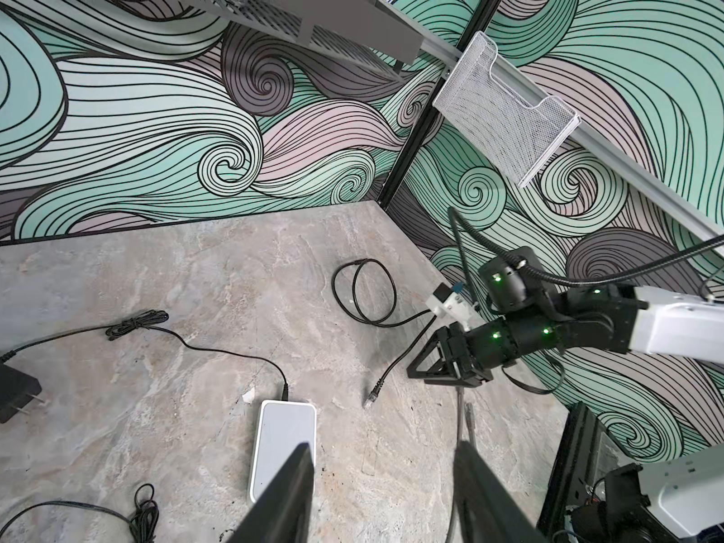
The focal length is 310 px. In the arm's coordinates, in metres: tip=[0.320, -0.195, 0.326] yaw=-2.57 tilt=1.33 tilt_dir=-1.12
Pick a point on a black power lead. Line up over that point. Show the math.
Black power lead: pixel (143, 521)
Going straight down, the gripper lands: below the image
Offset right in the image ≈ -0.095 m
Offset up in the image ≈ 0.036 m
Image right, in the arm's axes = (cos(yaw), sin(yaw)) = (cos(-2.57), sin(-2.57)) = (-0.841, -0.541)
Image up, in the arm's axes = (-sin(yaw), cos(yaw)) = (0.541, -0.841)
Move = offset right · image right + offset up · image up = -0.095 · (-0.841, -0.541) + 0.036 · (0.541, -0.841) = (0.099, 0.021) m
Target = tip + move = (0.320, -0.195) + (0.099, 0.021) = (0.419, -0.174) m
Distance to move = √(0.099² + 0.021²) = 0.101 m
Lined up to begin with (within 0.02 m)? 0.101 ≥ 0.02, so no
